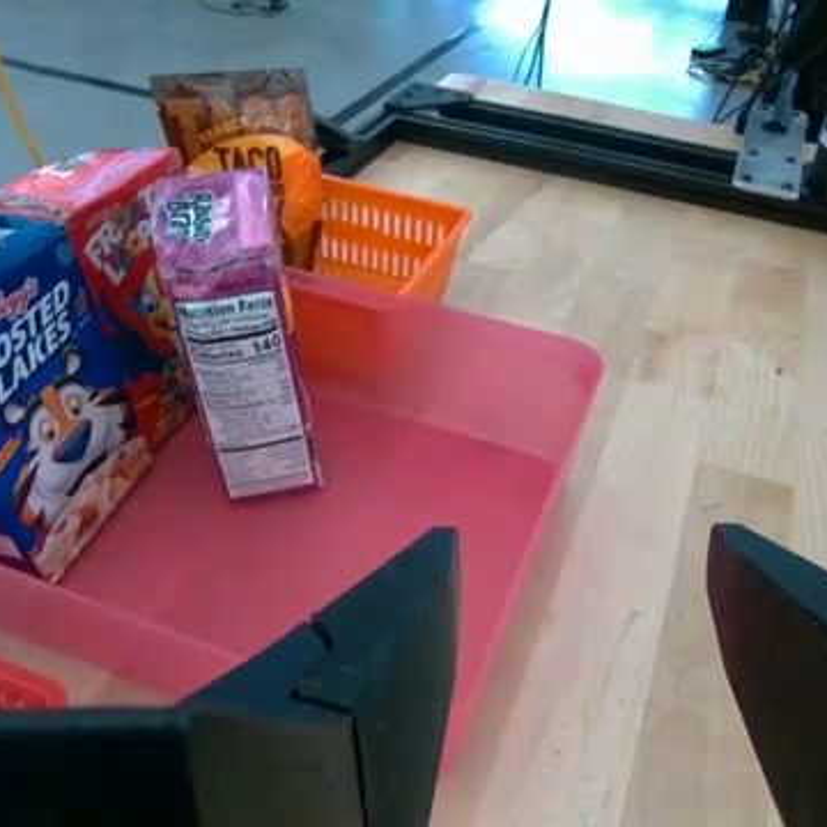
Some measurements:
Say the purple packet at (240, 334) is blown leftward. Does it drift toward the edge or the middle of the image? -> The edge
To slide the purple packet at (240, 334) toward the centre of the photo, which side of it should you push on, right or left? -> Left
